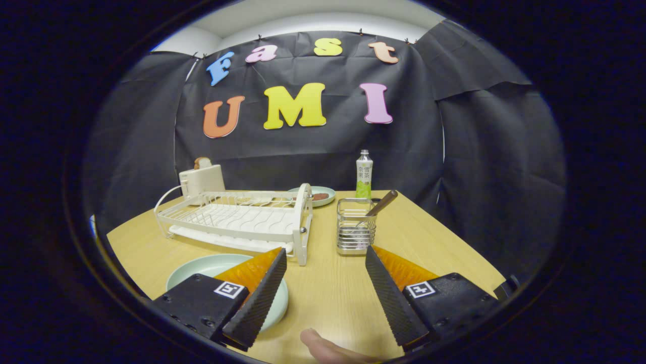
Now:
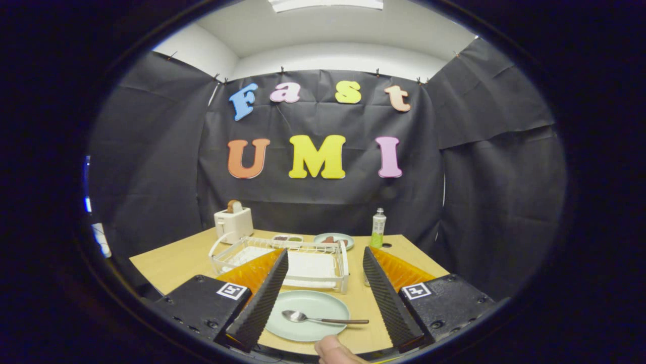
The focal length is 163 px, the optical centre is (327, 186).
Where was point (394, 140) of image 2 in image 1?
[382, 87]
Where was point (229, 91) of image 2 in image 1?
[207, 63]
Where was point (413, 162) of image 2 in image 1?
[405, 111]
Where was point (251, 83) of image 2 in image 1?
[227, 52]
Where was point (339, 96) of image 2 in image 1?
[318, 50]
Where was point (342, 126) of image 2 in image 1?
[321, 75]
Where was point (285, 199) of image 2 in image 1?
[260, 154]
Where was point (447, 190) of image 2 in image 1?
[447, 143]
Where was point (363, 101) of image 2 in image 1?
[344, 53]
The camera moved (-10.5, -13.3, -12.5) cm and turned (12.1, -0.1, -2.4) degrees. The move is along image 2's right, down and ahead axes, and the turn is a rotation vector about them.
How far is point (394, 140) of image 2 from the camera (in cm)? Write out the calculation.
In image 1: (382, 87)
Lens distortion: too large to triangulate
Depth by eye ≈ 99.5 cm
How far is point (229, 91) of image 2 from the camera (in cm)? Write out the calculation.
In image 1: (207, 63)
Lens distortion: too large to triangulate
Depth by eye ≈ 97.8 cm
